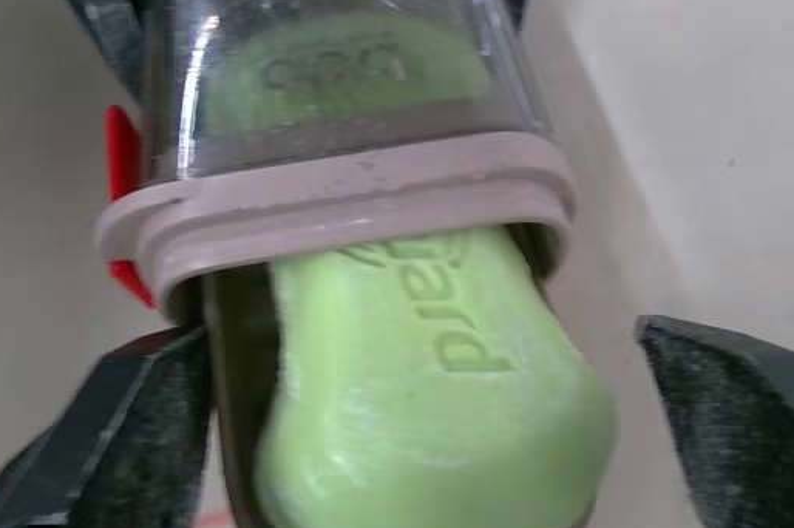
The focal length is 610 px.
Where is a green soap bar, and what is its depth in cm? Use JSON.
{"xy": [430, 397], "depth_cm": 7.3}
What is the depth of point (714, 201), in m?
0.131
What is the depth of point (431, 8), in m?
0.092
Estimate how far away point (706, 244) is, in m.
0.128
